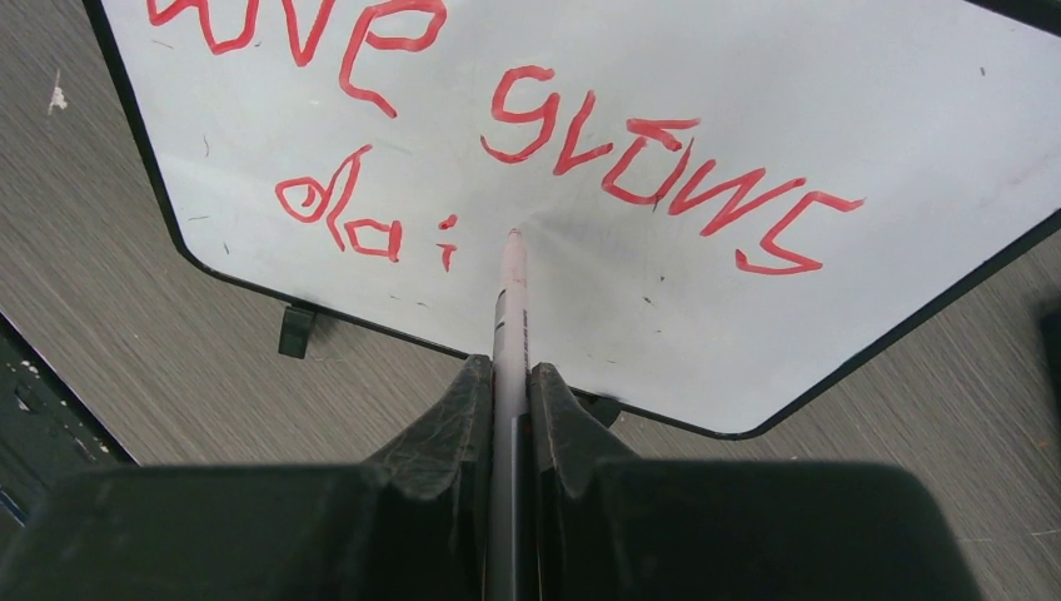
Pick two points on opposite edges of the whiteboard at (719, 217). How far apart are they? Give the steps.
Physical size: about 31.6 cm
Edge pixels: (173, 217), (1047, 217)
Size in pixels = 1047 - 173 = 874 px
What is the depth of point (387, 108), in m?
0.172
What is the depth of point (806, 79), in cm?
13.9
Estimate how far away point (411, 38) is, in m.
0.153
